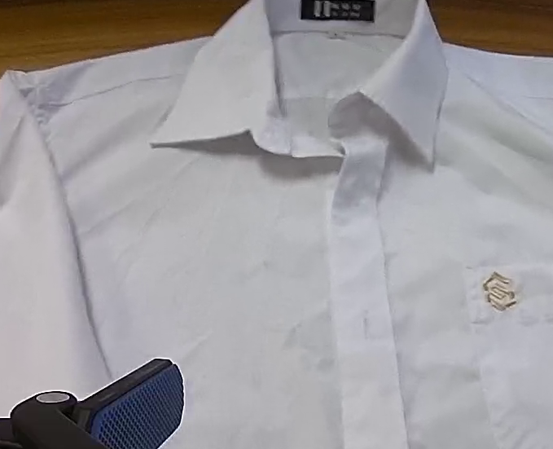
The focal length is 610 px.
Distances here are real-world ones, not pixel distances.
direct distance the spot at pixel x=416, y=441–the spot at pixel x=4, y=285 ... 23 cm.
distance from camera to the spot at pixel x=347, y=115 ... 36 cm.
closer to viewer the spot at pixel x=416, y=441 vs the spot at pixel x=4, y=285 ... The spot at pixel x=416, y=441.
